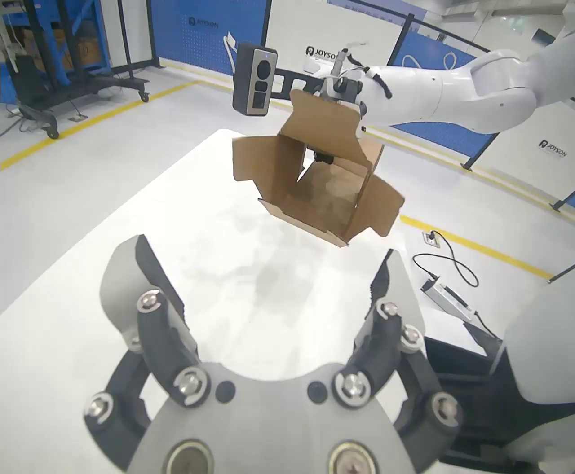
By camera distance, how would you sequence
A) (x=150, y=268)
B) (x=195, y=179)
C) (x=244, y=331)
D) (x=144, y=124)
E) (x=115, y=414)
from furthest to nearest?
1. (x=144, y=124)
2. (x=195, y=179)
3. (x=244, y=331)
4. (x=150, y=268)
5. (x=115, y=414)

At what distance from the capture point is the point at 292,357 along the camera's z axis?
29.5 centimetres

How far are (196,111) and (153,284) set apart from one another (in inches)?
101.73

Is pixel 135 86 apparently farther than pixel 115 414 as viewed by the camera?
Yes

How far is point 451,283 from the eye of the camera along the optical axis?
1323 millimetres

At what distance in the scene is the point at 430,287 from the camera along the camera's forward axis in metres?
1.17

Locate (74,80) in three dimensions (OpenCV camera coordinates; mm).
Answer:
(-1799, -1441, 1738)

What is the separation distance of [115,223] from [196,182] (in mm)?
185

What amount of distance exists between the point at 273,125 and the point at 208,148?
202.8 cm

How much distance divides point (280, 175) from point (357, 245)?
33.5 cm

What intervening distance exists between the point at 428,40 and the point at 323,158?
2975mm

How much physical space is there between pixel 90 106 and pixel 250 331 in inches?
103.57

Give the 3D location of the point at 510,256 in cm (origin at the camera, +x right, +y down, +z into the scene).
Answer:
(195.1, 13.3, 164.5)

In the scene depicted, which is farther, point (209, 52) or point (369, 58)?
point (209, 52)

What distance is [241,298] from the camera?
334mm

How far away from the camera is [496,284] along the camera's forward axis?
1.40 metres

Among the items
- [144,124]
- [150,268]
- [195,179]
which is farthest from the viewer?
[144,124]

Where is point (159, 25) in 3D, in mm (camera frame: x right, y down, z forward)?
(-1478, -2774, 2529)

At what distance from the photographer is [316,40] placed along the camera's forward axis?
226.6 cm

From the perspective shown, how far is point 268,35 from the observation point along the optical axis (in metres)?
2.36

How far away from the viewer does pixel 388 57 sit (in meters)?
2.17

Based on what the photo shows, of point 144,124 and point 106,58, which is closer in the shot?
point 144,124

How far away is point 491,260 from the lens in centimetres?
156.3
